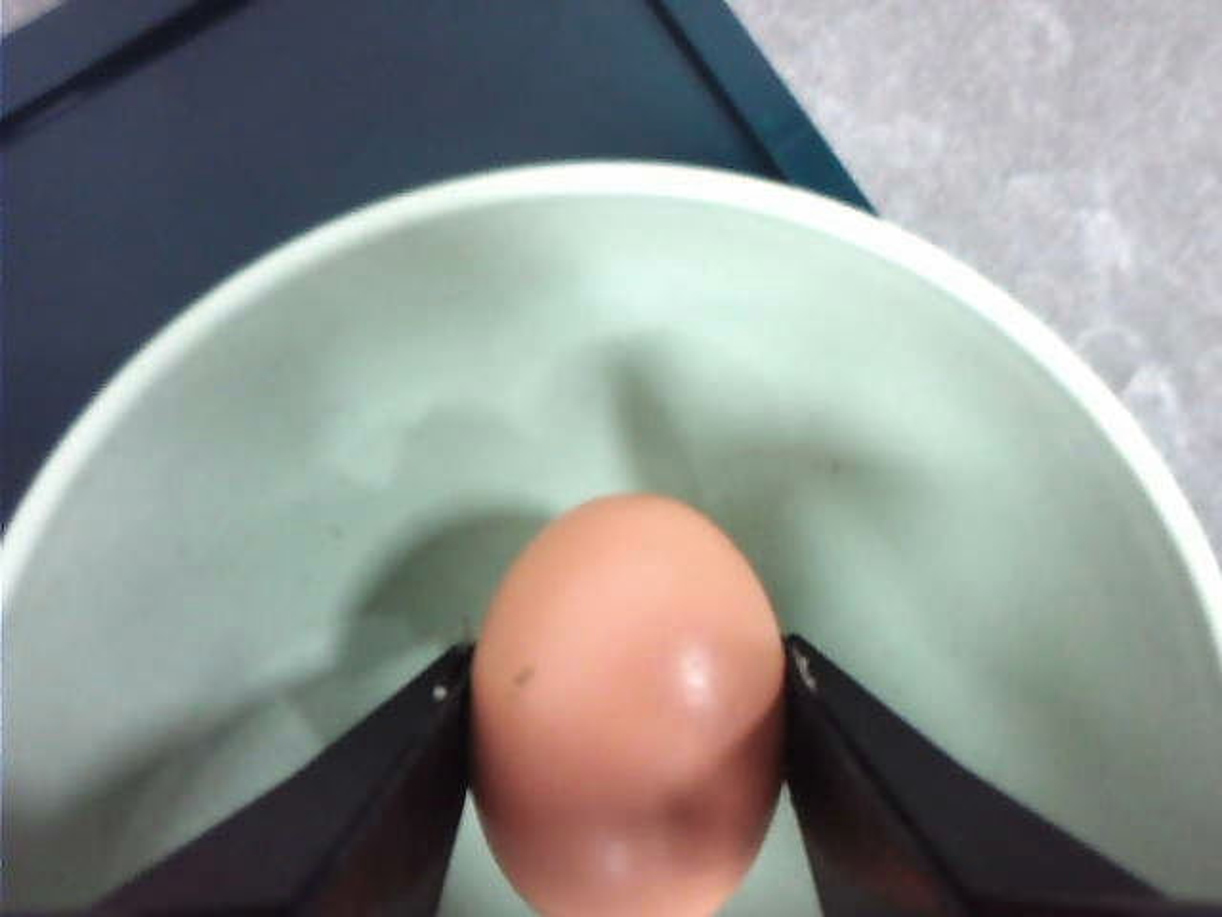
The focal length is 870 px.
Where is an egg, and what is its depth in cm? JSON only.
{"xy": [631, 663], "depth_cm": 10.0}
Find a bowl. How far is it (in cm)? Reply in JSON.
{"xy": [291, 505], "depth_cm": 11.5}
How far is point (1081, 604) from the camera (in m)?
0.102
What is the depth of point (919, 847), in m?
0.077
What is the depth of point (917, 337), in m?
0.098
